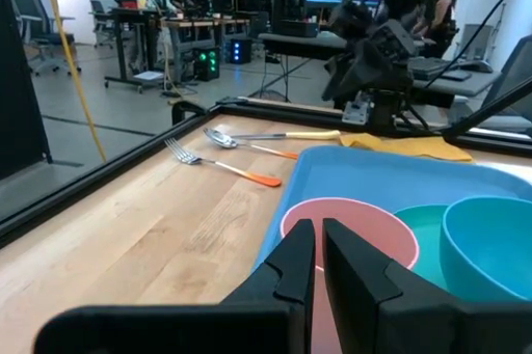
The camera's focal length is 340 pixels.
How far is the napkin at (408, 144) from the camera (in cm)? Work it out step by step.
Actual size ≈ 23.5 cm
Edge pixels: (343, 136), (464, 151)
Apparent size = √((464 - 343)² + (151 - 136)²) = 122 px
Distance from the camera = focal length × actual size / apparent size = 340 × 23.5 / 122 = 65.5 cm
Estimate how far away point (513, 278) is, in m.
0.304
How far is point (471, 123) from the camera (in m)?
0.682
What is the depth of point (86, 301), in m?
0.285
